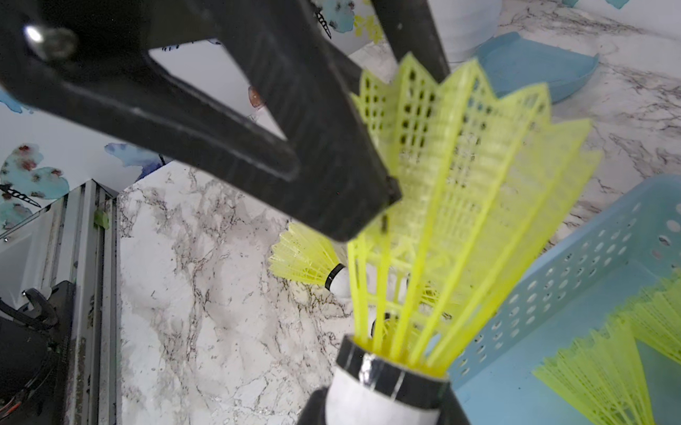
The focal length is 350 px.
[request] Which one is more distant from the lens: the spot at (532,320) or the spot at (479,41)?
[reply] spot at (479,41)
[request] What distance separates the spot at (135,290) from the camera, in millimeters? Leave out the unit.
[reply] 439
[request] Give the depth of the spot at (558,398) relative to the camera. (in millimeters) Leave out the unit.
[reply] 229
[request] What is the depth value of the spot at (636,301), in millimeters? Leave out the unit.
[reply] 207
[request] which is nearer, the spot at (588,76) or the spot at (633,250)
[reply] spot at (633,250)
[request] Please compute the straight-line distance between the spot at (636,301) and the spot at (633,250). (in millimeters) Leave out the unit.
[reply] 64
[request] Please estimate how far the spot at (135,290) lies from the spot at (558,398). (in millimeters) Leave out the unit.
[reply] 441
